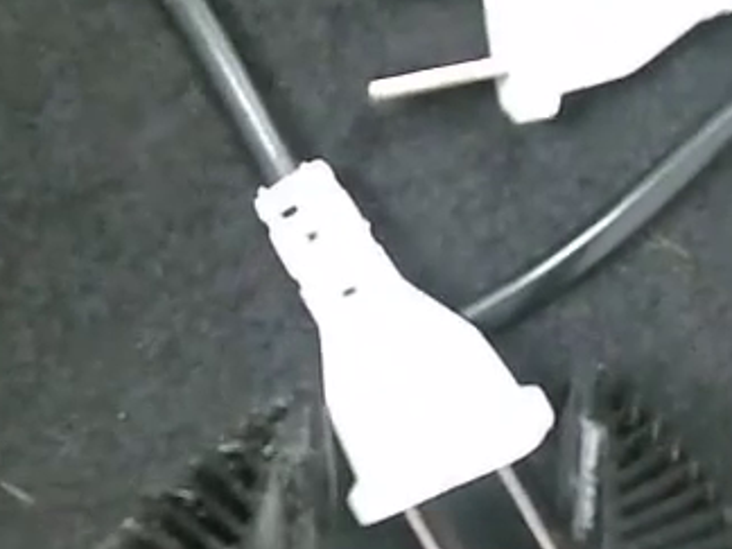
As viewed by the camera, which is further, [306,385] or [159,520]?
[306,385]

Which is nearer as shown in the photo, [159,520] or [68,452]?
[159,520]

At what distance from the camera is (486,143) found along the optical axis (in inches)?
4.57

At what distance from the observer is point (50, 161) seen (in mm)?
117

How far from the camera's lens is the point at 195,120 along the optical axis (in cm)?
11.6

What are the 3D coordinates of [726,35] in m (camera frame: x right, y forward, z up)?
(0.040, 0.112, 0.027)

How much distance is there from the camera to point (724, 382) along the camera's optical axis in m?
0.125

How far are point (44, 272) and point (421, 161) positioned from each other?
45 millimetres

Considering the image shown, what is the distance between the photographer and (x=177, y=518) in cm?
10.3

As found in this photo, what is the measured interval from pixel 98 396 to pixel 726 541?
0.074 metres

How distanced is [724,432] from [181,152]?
74 mm

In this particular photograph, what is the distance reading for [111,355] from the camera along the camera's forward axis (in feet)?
0.408

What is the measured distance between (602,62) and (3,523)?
9.1 cm

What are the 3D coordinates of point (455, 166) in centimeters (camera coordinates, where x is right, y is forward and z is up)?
(1.0, 11.7, 1.2)

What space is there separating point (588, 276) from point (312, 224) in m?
0.034

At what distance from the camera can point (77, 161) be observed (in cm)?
11.7

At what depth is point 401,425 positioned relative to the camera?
113 mm

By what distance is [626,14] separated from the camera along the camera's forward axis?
0.104 metres

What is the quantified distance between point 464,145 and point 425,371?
26 mm

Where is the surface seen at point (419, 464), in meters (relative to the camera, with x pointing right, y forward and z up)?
(0.006, 0.113, -0.021)
